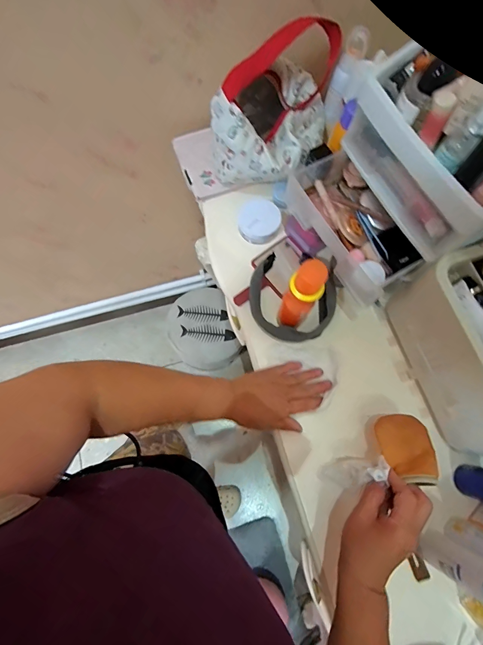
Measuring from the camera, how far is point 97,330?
4.217 ft

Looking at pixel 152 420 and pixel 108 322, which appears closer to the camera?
pixel 152 420

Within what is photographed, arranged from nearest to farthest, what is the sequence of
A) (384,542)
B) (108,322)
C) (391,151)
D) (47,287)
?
(384,542), (391,151), (47,287), (108,322)

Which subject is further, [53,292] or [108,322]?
[108,322]

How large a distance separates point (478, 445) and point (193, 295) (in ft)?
2.958

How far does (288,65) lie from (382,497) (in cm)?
67.7

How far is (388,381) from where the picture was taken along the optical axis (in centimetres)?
52.5

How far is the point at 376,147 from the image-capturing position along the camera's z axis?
433 mm

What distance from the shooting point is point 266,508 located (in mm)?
1139

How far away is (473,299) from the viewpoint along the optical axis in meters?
0.395

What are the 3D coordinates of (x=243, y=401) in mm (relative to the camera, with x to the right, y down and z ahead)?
(3, 112, 449)

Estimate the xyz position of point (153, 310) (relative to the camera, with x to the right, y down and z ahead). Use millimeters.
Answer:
(-372, -50, 1336)

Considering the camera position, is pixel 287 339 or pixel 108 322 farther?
pixel 108 322

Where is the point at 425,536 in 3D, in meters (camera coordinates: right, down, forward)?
(0.262, 0.305, 0.451)

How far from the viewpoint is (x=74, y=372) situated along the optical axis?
0.312 metres

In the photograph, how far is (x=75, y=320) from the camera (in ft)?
3.988

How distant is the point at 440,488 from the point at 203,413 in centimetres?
36.6

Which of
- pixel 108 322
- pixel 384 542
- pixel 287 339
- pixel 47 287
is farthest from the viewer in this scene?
pixel 108 322

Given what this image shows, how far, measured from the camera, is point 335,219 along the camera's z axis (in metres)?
0.474

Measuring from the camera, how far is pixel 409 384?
0.497 m

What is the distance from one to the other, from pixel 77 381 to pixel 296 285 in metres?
0.265

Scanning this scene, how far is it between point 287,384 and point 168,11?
604mm

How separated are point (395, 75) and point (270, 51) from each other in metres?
0.192
